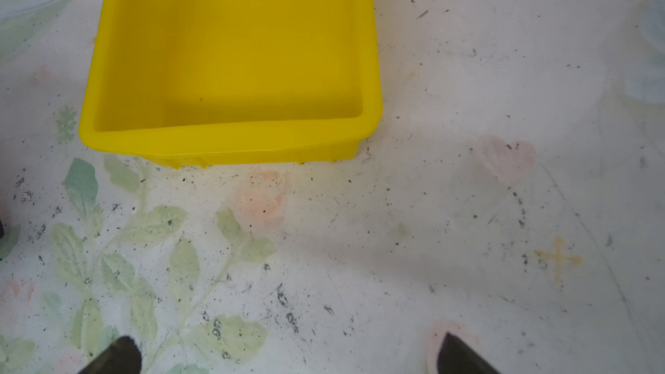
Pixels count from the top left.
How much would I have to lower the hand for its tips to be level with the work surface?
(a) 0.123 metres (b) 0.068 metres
(a)
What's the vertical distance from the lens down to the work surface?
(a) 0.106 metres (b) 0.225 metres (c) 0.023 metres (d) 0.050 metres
(b)
